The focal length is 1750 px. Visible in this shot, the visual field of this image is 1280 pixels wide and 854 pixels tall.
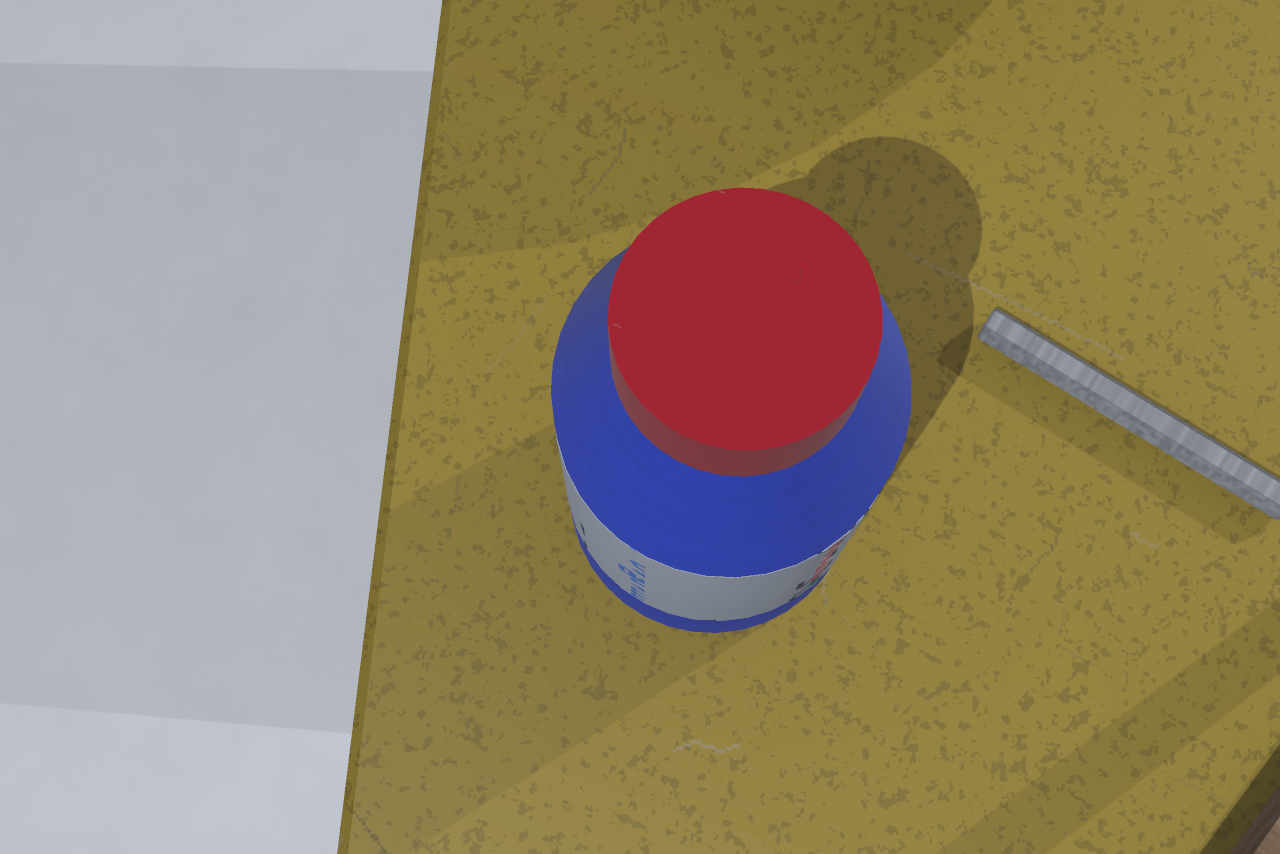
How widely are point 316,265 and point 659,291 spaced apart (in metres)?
0.982

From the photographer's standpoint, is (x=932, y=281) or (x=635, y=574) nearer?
(x=635, y=574)

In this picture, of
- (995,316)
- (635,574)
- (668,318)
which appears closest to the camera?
(668,318)

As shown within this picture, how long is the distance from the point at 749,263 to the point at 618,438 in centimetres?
2.8

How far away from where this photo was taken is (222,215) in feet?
3.786

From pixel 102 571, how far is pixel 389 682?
87.6 centimetres

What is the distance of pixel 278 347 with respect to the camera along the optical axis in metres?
1.132

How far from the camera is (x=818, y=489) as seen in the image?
20.6cm

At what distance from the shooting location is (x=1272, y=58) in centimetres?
30.1

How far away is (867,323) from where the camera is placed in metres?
0.190

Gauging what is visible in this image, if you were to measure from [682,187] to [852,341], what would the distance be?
0.111 meters

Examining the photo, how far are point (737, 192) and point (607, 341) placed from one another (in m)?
0.025

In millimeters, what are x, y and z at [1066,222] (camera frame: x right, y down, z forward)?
(72, -34, 293)

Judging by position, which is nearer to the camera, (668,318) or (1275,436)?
(668,318)

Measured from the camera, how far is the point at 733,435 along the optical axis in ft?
0.615

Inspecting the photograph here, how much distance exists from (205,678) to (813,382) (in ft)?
3.119

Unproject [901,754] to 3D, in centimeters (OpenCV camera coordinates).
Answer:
(4.1, 5.1, 27.2)

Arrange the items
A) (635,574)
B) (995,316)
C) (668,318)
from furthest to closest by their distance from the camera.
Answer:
(995,316)
(635,574)
(668,318)

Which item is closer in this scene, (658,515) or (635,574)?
(658,515)

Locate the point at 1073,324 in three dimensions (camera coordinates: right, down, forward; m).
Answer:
(0.072, -0.017, 0.289)

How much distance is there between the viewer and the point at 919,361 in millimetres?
288

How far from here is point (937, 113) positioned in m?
0.298

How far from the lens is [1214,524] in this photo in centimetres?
28.1
